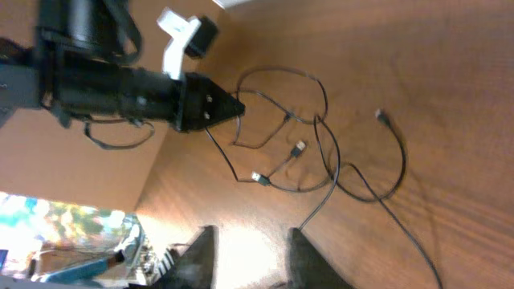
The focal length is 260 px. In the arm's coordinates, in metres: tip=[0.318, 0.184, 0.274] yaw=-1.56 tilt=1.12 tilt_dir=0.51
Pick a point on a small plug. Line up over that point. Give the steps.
Small plug: at (258, 177)
Where the gripper would land: (443, 266)
Gap right in the image ~ -0.268 m
Gap up in the image ~ 0.167 m
Image right, in the arm's axes = (cos(yaw), sin(yaw)) = (cos(-1.56), sin(-1.56)) = (0.011, -1.000)
Image up, in the arm's axes = (-sin(yaw), cos(yaw)) = (1.000, 0.011)
Move = gap right * image right + gap up * image up = -0.268 * (0.011, -1.000) + 0.167 * (1.000, 0.011) = (0.164, 0.270) m
New position = tip + move = (0.318, 0.184) + (0.164, 0.270) = (0.482, 0.454) m
Distance to move = sqrt(0.164**2 + 0.270**2) = 0.316 m
Already lined up (within 0.02 m)? 0.316 >= 0.02, so no
